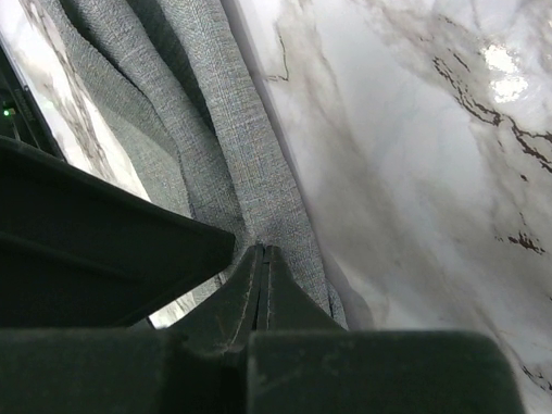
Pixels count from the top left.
> the depth at pixel (82, 148), in centimeters? Return JSON.
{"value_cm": 30.8}
> In this picture, how far from the camera is pixel (214, 71), in centimeters? Return JSON.
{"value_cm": 13.8}
> How much distance separates the camera from pixel (524, 226), in centimeters? Return JSON.
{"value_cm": 9.9}
> Is distance camera to pixel (224, 231) smaller than 20 centimeters? Return JSON.
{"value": true}
> Taking depth into account, what's the distance between pixel (224, 231) and pixel (317, 133), in centimeters? Return JSON.
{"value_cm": 4.8}
